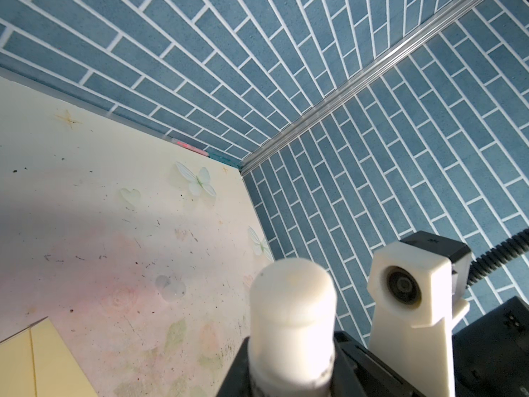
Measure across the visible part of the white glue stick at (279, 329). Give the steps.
Physical size ≈ 2.1 cm
Endpoints: (250, 328), (333, 331)
Size in pixels = √((333 - 250)² + (331 - 328)²) = 83 px
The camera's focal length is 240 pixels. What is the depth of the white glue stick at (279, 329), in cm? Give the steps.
Depth = focal length · physical size / size in pixels = 240 · 2.1 / 83 = 6.1 cm
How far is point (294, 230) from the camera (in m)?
0.763
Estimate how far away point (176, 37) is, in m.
0.405
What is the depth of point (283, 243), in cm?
77.7
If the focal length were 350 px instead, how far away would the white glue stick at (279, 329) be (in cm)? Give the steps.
Depth = focal length · physical size / size in pixels = 350 · 2.1 / 83 = 8.9 cm
